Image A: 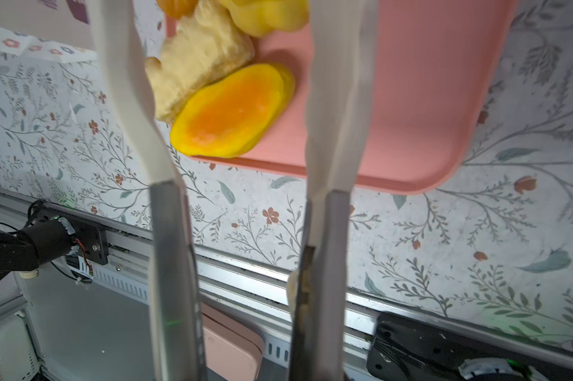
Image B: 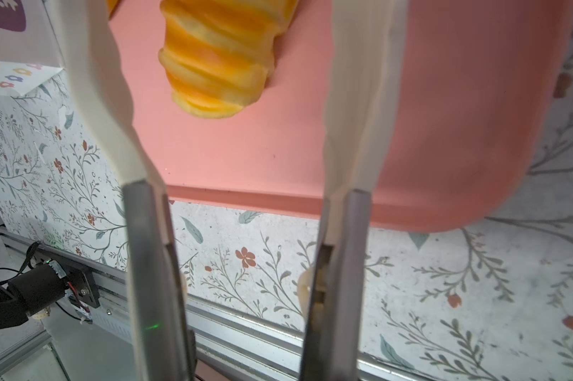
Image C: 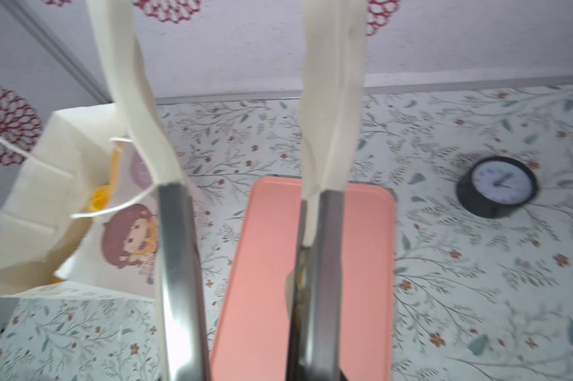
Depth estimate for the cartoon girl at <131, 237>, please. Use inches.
11.4 inches.
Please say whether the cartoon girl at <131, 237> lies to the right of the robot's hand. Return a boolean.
False
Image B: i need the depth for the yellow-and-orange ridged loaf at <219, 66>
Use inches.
4.6 inches.
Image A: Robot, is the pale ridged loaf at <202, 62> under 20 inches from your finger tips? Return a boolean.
True
